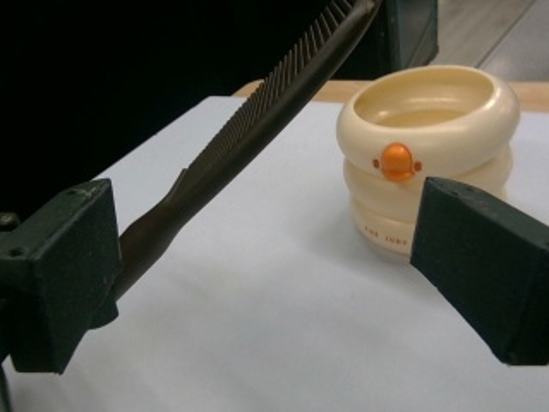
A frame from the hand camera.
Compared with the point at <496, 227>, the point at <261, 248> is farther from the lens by 23.2cm.
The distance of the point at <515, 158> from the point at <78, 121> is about 112.8cm.
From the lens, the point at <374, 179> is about 24.0cm away.
